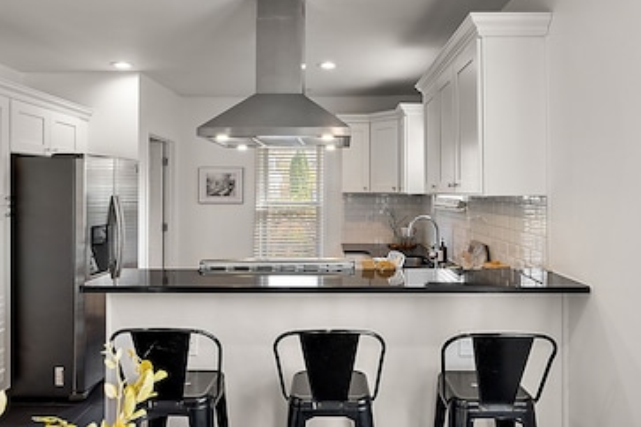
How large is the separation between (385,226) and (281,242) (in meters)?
1.15

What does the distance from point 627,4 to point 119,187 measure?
3839 mm

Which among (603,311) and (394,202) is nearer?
(603,311)

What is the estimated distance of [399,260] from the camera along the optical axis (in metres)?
3.19

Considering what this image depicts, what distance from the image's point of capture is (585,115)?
2.28 meters

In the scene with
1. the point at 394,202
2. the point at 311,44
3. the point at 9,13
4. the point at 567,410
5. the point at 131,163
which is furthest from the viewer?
the point at 394,202

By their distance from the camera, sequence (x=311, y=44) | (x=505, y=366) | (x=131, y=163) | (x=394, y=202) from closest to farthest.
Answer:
(x=505, y=366)
(x=311, y=44)
(x=131, y=163)
(x=394, y=202)

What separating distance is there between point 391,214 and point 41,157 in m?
3.56

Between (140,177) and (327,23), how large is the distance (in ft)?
7.94

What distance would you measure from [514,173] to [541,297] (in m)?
0.58

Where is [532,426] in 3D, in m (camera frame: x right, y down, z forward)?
(0.78, 0.78, 2.16)

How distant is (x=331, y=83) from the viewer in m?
5.56

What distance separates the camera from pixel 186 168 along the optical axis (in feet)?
20.8

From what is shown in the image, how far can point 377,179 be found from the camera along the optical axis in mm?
5880

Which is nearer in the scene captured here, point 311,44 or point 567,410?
point 567,410

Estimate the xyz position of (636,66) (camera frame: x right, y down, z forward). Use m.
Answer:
(1.05, -0.49, 1.89)

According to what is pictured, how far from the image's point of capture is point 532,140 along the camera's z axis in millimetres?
2708

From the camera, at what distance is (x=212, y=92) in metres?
6.08

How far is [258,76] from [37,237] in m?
2.13

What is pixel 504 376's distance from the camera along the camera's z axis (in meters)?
2.11

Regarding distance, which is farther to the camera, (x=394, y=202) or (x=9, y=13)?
(x=394, y=202)

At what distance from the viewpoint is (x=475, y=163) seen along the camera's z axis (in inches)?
109

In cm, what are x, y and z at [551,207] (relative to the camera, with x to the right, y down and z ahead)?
(108, -3, 271)
